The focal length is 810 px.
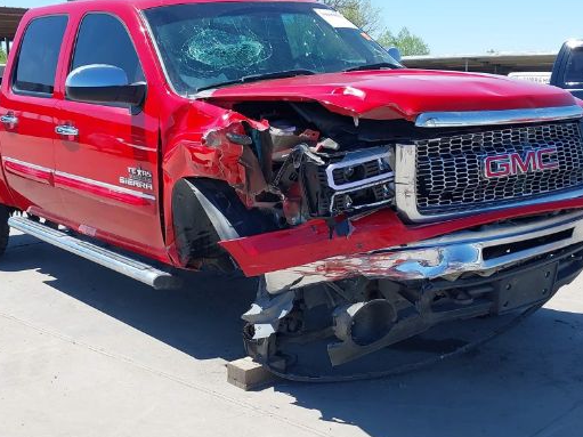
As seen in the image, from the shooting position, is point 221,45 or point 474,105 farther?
point 221,45

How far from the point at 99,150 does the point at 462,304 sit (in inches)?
93.8

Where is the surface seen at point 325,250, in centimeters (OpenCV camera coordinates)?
(15, 14, 350)

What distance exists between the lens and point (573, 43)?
37.5 feet

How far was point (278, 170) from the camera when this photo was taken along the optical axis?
3602 mm

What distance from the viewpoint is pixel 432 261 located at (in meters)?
3.37

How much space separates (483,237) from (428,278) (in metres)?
0.29

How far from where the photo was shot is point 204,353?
4748mm

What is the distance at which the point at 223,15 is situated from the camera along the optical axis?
489 cm

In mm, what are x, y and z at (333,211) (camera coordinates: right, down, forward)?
(175, -28, 3370)

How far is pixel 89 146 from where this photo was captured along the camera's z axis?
494cm

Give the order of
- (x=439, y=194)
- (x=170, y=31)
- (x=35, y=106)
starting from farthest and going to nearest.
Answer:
(x=35, y=106) > (x=170, y=31) > (x=439, y=194)

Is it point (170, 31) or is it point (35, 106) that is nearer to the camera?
point (170, 31)

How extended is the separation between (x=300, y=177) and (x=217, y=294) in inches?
103

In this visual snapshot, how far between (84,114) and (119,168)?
532 millimetres

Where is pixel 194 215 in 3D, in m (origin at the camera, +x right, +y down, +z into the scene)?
(-0.50, -0.02, 4.22)

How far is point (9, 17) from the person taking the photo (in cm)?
2832

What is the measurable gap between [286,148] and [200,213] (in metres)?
0.79

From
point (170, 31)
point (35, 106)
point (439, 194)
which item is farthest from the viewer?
point (35, 106)

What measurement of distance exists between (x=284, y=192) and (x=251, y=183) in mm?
155

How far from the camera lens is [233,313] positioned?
216 inches

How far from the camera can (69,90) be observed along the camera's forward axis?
14.4 feet

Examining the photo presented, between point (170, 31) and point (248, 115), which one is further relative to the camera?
point (170, 31)
